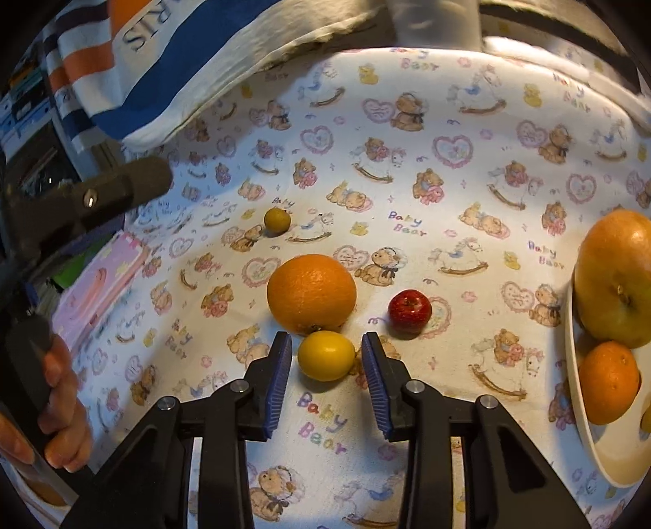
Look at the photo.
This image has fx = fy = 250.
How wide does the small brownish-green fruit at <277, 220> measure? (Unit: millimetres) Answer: That'd be about 25 millimeters.
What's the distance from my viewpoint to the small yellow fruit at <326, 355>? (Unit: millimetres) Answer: 121 millimeters or so.
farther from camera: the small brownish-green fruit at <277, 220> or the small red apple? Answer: The small brownish-green fruit is deeper.
